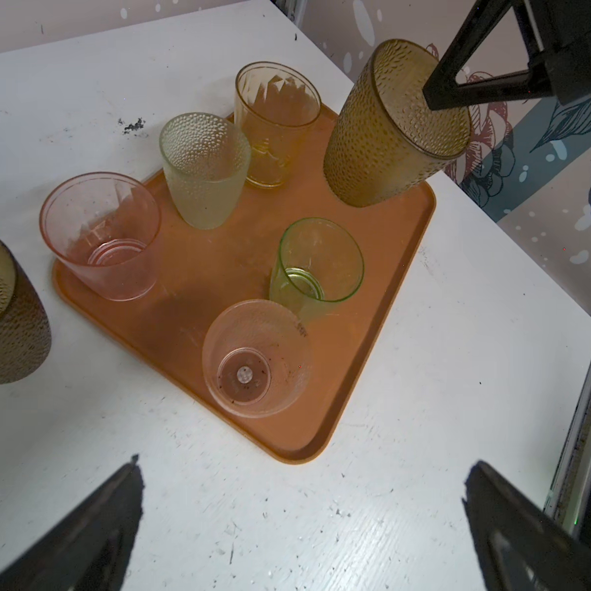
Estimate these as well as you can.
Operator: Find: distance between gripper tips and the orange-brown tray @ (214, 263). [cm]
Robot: 26 centimetres
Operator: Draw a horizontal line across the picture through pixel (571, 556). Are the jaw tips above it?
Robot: yes
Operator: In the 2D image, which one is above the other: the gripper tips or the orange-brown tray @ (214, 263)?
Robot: the orange-brown tray @ (214, 263)
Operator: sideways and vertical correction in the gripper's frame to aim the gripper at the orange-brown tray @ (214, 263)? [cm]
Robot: left 8 centimetres, down 4 centimetres
